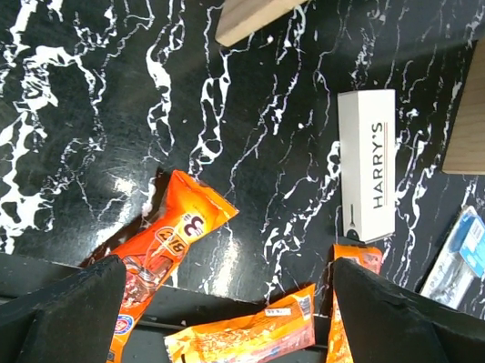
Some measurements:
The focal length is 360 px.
max dimension of the box at pixel 365,111 = 6.5 inches
the box at pixel 365,111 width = 2.4 inches
range to the box at pixel 365,111 = 14.8 inches
estimated depth of the orange packet at pixel 209,354 = 13.5 inches
